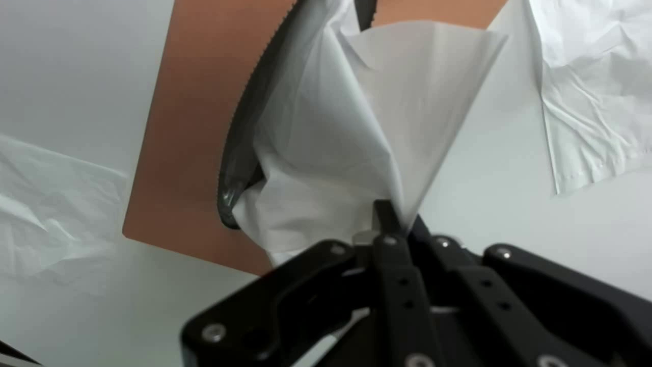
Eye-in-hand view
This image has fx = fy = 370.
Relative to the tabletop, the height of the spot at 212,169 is 5.0 inches.
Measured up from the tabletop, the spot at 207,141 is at 5.0 inches.
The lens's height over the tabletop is 11.1 inches.
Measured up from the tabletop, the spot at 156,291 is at 0.0 inches.
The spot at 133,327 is 0.0 inches above the tabletop.
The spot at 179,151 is 5.0 inches above the tabletop.
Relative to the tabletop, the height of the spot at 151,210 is 5.0 inches.
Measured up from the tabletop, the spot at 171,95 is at 5.1 inches.
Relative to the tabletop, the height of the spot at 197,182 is 5.0 inches.
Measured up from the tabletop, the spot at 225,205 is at 5.0 inches.
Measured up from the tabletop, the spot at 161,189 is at 5.0 inches.
